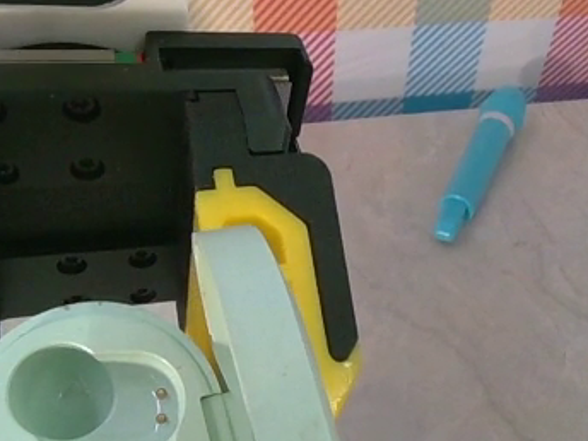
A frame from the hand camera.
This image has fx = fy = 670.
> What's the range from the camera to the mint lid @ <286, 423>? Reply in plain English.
Estimated at 6.8 cm.
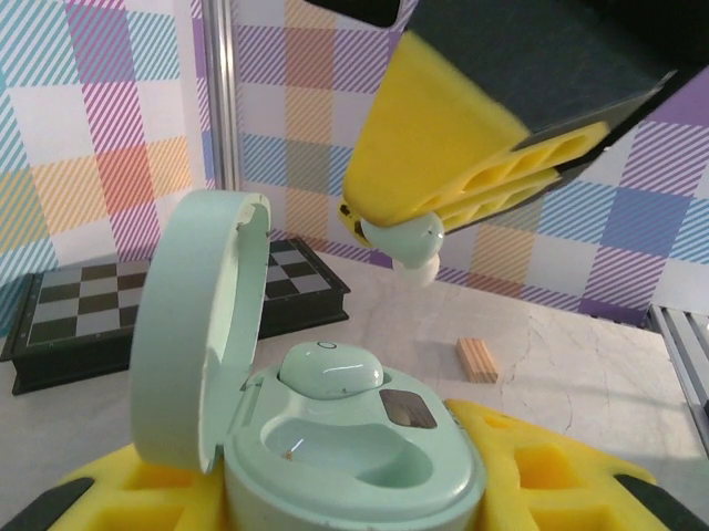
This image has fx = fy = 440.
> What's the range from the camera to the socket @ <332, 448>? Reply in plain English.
Estimated at 6.5 cm.
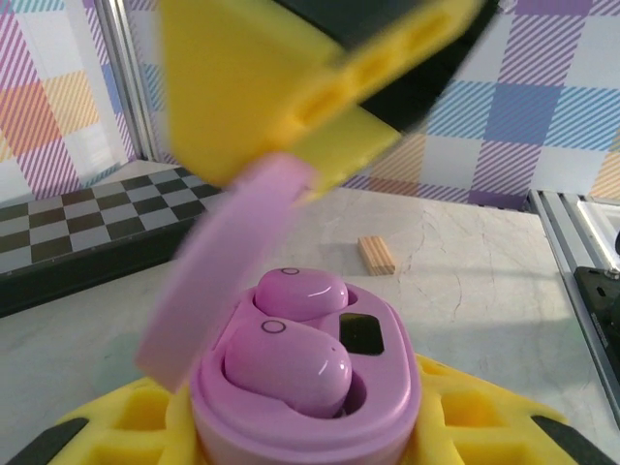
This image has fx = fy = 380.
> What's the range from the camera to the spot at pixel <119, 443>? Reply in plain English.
Estimated at 5.5 cm.
